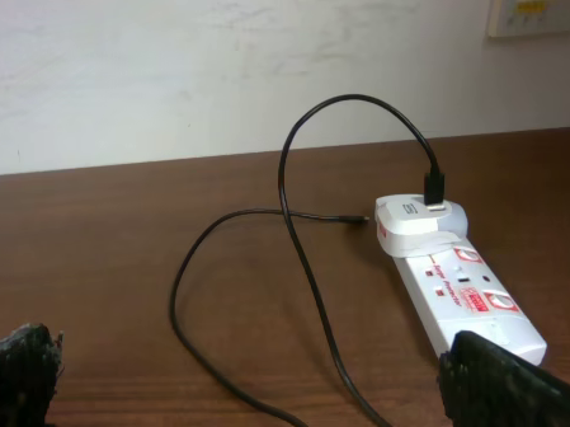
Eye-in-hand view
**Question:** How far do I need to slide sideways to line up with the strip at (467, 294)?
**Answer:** 156 millimetres right to line up with the strip at (467, 294).

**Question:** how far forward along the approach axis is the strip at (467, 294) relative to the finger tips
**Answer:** Approximately 173 millimetres.

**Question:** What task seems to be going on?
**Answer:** The robot seems to be working with a black cable and a white power strip, perhaps plugging in or unplugging the cable.

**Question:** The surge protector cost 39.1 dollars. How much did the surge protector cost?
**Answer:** The surge protector cost 39.1 dollars.

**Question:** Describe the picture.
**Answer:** A white surge protector with a charger and a black cable plugged into it lies on a brown wooden table against a white wall, with dark gripper fingers at the lower edges.

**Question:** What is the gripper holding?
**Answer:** Nothing, it looks empty.

